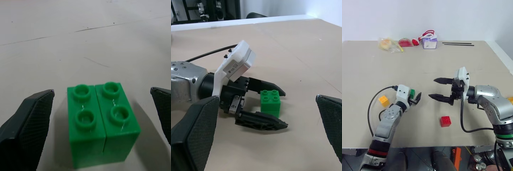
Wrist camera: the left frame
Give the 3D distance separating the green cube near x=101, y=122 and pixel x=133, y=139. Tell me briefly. Looks like 1.9 cm.
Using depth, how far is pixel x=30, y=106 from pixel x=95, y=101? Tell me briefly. Estimated: 3.6 cm.
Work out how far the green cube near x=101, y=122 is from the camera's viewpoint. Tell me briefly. It's roughly 7.3 cm from the lens.
